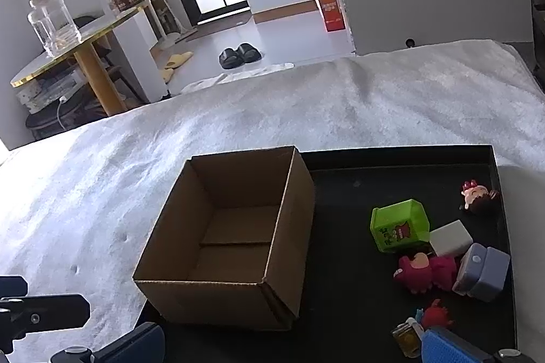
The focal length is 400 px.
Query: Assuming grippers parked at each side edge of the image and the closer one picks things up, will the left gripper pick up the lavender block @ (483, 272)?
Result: no
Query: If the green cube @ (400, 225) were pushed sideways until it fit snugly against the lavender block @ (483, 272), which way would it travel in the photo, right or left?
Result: right
